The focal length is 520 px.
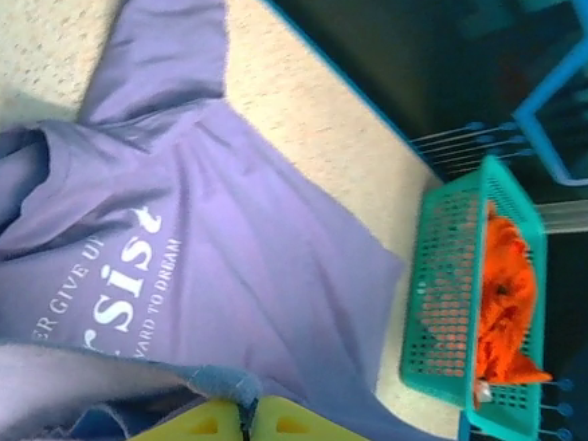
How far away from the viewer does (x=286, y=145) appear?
55.8 centimetres

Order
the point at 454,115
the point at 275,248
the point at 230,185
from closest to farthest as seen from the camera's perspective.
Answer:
the point at 230,185, the point at 275,248, the point at 454,115

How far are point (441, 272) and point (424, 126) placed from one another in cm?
20.9

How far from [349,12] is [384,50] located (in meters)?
0.072

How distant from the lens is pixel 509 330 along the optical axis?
2.561ft

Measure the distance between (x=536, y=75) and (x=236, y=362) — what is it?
476mm

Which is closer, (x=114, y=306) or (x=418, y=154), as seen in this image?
(x=114, y=306)

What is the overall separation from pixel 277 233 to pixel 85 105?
9.01 inches

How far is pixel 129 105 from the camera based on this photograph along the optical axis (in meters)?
0.405

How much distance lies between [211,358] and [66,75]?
258mm

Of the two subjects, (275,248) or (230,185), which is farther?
(275,248)

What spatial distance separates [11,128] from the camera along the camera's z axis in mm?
328

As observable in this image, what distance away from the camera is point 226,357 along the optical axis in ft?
1.514

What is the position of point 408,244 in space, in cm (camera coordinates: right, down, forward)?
(15.8, 3.4, 74.9)

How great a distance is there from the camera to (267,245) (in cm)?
51.8

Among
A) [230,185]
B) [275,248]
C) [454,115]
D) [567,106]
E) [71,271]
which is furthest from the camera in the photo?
[454,115]

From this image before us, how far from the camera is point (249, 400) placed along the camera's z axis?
0.086 metres

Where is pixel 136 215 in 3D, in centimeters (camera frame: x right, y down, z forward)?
(-12.4, -0.4, 40.2)

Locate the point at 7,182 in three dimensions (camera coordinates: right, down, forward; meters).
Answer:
(-0.177, -0.023, 0.307)

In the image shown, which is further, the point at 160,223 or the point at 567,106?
the point at 567,106

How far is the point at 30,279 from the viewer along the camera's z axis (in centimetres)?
33.0

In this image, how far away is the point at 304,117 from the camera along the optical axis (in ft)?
1.931

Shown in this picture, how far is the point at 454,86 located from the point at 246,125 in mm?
305
